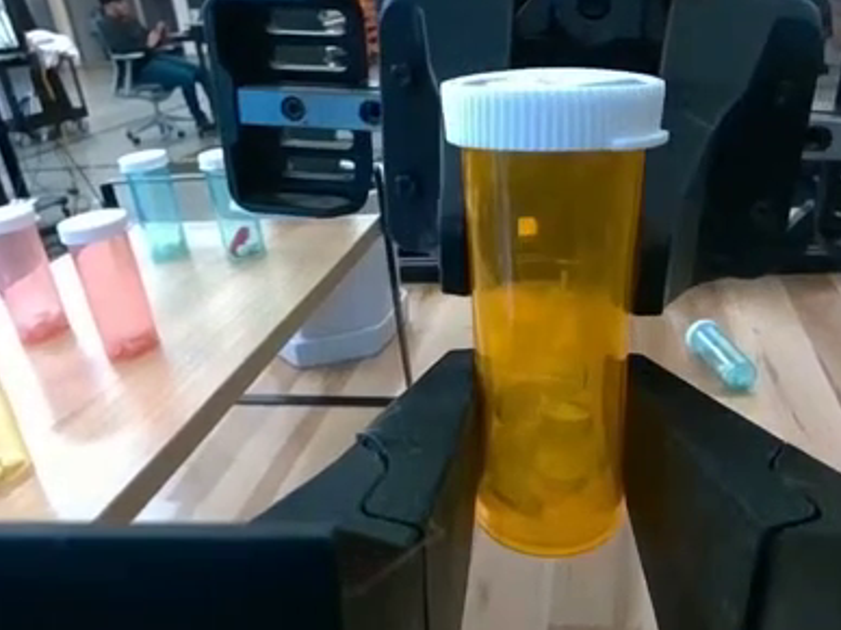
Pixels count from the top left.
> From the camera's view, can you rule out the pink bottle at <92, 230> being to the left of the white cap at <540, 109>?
no
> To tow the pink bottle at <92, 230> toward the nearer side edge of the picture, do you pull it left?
yes
